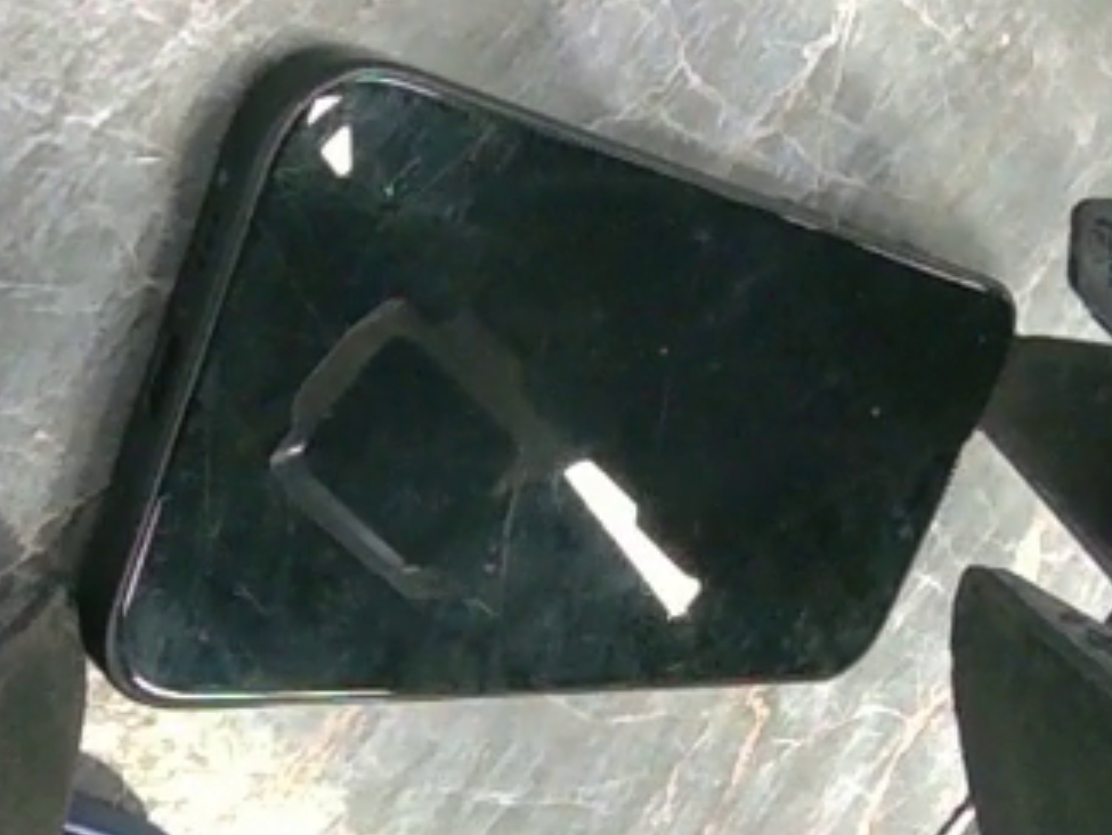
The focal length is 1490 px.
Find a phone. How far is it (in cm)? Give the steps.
Position in the image: (556, 419)
Edge pixels: (463, 691), (644, 160)
Apparent size = √((644 − 463)² + (691 − 160)²) = 561 px
Actual size ≈ 7.1 cm
Distance from the camera = focal length × actual size ÷ apparent size = 1490 × 7.1 ÷ 561 = 18.9 cm
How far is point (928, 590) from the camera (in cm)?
28.3
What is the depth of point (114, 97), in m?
0.131
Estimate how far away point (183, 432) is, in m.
0.146
